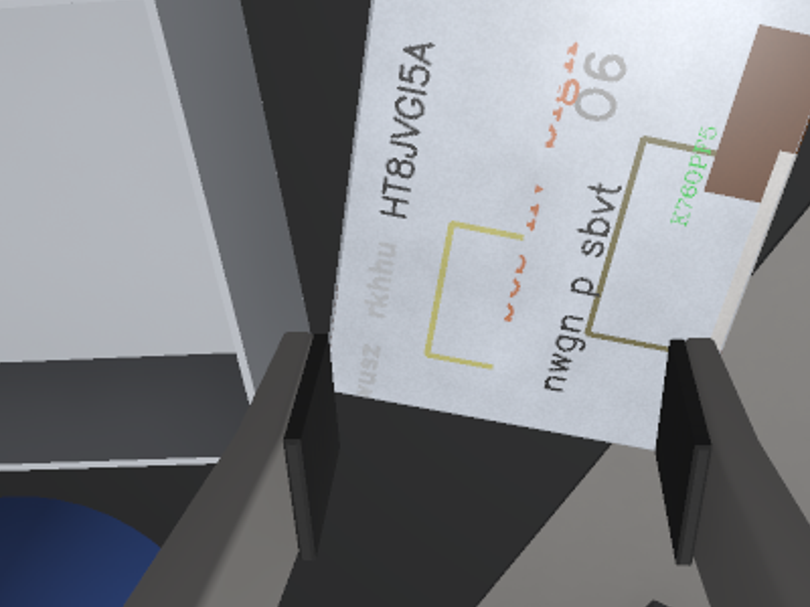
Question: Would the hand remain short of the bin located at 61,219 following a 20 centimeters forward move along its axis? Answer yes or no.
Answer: No

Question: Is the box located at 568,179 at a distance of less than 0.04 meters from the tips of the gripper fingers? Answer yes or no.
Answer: No

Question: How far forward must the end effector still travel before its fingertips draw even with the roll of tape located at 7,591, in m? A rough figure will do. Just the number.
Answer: 0.08

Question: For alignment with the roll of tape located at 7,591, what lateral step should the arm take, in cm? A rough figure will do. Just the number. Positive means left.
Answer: +15

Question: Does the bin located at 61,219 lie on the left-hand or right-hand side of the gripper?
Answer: left

